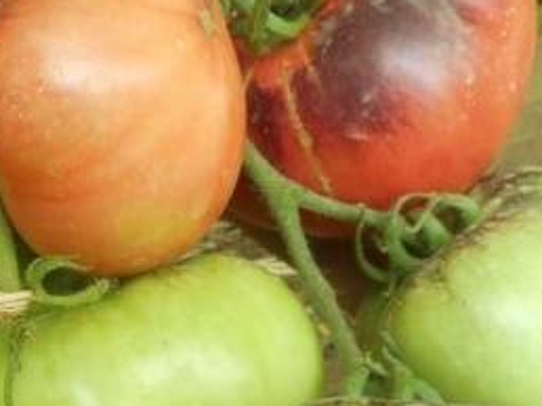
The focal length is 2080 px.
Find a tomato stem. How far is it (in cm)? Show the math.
Position in the image: (303, 255)
Endpoints: (246, 141), (360, 373)
Apparent size = √((360 − 246)² + (373 − 141)²) = 258 px
True size ≈ 5.5 cm
Distance from the camera = focal length × true size / apparent size = 2080 × 5.5 / 258 = 44.3 cm
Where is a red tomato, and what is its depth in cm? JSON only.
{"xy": [398, 32], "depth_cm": 44.5}
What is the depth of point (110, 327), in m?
0.413
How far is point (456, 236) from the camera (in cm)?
44.7
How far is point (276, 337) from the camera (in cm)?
42.2
